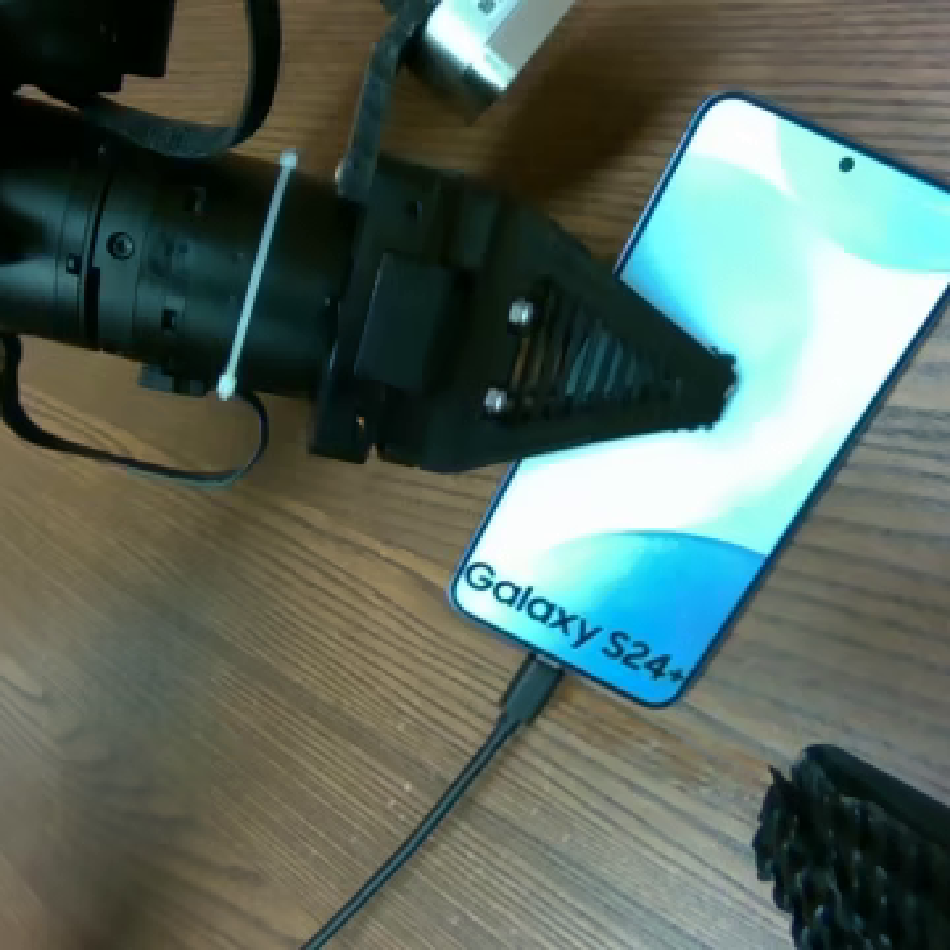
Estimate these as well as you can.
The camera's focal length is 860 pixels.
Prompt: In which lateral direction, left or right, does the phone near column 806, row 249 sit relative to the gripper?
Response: Right

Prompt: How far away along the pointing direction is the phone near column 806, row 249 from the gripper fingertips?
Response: Approx. 6.2 inches

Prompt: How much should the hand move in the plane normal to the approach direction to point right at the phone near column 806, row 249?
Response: Right: 4.4 inches and up: 1.2 inches

